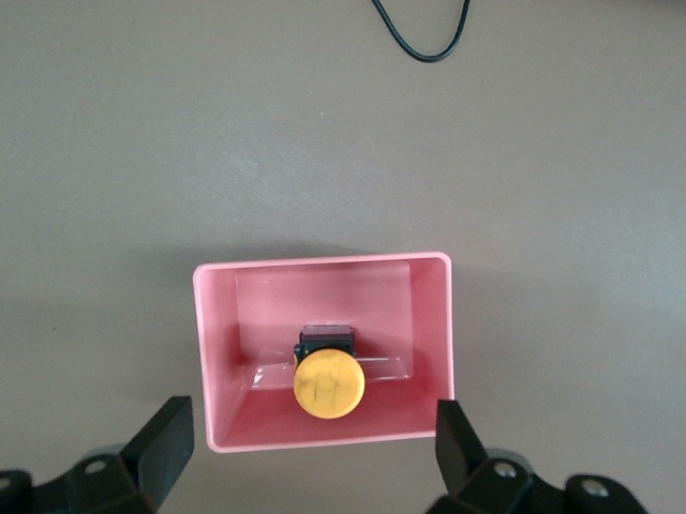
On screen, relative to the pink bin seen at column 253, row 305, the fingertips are lower.
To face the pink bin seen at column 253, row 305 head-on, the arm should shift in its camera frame up.
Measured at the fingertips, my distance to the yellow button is 5.9 cm.
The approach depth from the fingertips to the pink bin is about 13.8 cm.
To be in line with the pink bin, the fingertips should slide 5.4 cm left.
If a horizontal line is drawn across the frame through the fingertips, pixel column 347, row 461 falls below it.
